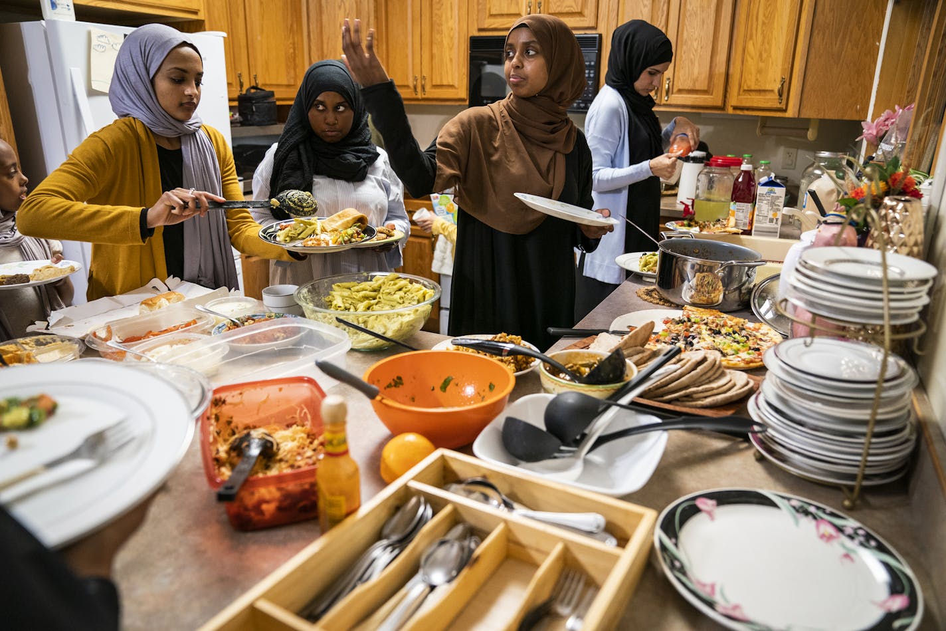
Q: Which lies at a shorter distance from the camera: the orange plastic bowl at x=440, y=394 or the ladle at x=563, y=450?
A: ladle
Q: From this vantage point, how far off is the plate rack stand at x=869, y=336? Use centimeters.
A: 94.1
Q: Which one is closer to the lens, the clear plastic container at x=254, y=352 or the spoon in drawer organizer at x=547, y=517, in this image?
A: spoon in drawer organizer
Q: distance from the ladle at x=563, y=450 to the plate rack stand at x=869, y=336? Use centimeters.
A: 39.4
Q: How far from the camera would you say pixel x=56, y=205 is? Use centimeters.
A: 149.2
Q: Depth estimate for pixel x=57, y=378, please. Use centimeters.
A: 71.6
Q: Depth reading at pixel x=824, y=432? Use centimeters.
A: 90.7
